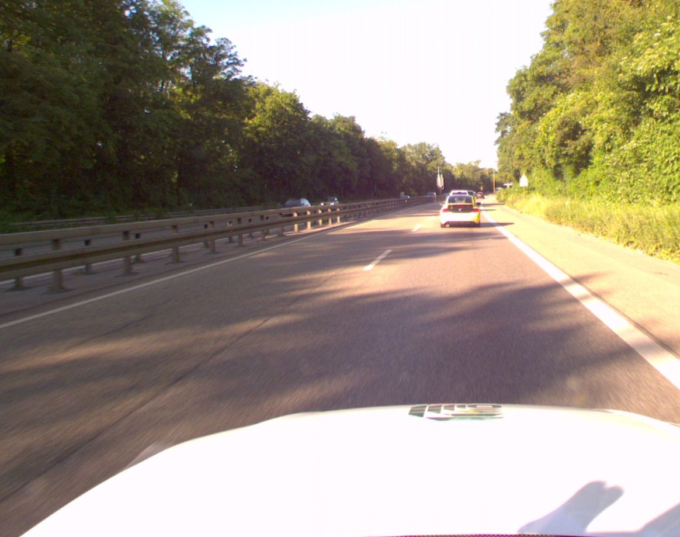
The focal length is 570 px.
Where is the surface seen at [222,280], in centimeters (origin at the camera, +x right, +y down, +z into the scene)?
(-194, 16, 1068)

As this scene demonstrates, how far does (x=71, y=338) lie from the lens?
6888mm

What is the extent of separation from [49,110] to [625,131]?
27.2m

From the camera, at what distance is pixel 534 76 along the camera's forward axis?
3690 cm

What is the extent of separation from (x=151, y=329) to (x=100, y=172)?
36.3 m

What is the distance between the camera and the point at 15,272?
30.5 feet

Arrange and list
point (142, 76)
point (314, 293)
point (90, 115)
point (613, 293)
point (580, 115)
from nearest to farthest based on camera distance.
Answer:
point (613, 293) → point (314, 293) → point (580, 115) → point (90, 115) → point (142, 76)

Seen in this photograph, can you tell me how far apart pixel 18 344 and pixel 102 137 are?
33140 mm

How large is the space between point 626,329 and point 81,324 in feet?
20.9

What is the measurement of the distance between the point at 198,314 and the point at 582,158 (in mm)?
31002

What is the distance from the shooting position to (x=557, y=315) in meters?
6.64

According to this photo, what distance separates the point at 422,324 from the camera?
22.1 feet

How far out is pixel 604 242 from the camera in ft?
51.4

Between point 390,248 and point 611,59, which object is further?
point 611,59

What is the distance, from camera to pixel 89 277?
1326cm

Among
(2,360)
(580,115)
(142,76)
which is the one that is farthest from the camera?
(142,76)

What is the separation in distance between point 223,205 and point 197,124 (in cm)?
836

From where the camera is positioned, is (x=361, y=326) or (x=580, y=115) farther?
(x=580, y=115)

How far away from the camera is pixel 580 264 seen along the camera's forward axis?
36.5 ft

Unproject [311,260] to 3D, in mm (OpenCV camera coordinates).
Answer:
(-545, -215, 13489)

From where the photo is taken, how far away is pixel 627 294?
784 centimetres

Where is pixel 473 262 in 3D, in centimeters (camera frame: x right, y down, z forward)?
(296, -12, 1210)

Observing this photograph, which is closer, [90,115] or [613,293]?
[613,293]
